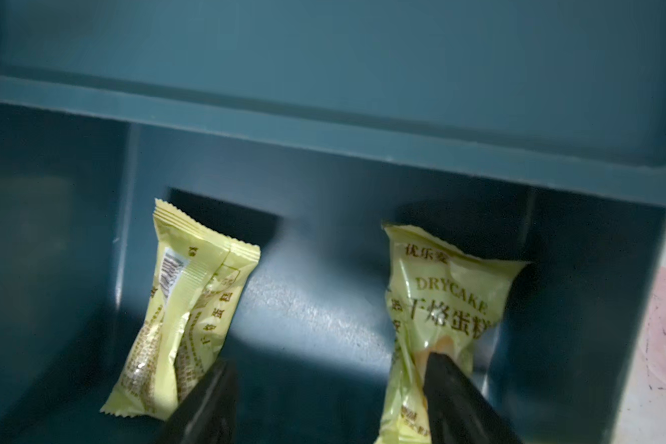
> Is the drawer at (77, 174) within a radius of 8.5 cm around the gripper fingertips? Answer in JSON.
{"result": false}
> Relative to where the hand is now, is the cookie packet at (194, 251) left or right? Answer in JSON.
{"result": "left"}
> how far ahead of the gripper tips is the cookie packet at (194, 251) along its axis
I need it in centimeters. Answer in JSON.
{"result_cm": 4.8}
